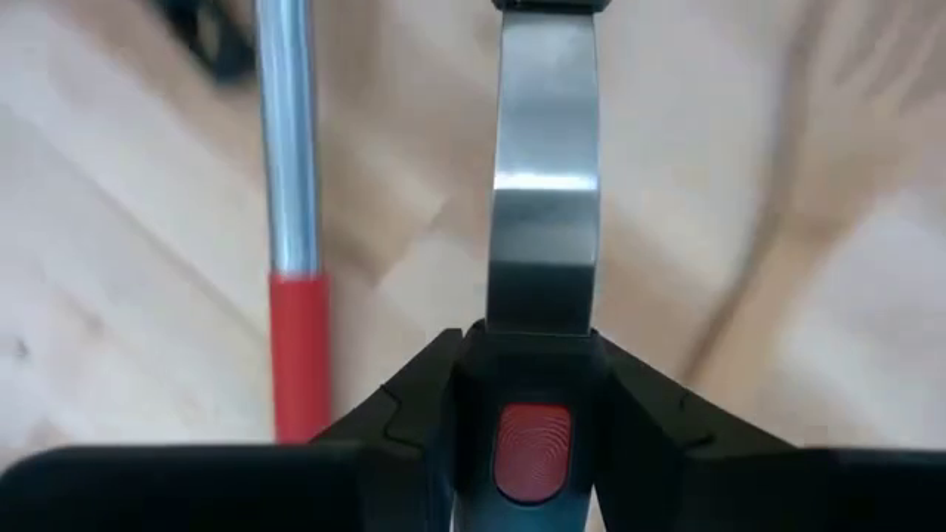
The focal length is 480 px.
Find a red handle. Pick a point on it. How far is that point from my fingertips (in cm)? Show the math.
Where the fingertips would meet: pixel (520, 351), depth ≈ 10.9 cm
Red handle: pixel (297, 293), depth ≈ 16.6 cm
Ahead = object depth - fingertip depth = 16.6 - 10.9 = 5.7 cm
Right of the fingertips ≈ -7.1 cm
Down from the fingertips ≈ -1.0 cm
Distance = √(ahead² + right² + down²) = √(5.7² + (-7.1)² + (-1.0)²) = 9.2 cm
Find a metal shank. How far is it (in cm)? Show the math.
Location: (547, 198)
Opposite edges: (495, 170), (597, 176)
Apparent size = √((597 - 495)² + (176 - 170)²) = 102 px
Real size ≈ 1.7 cm
Depth = focal length × real size / apparent size = 480 × 1.7 / 102 = 8.0 cm
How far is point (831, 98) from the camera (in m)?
0.162
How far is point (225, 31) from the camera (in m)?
0.169
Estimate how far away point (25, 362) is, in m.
0.203
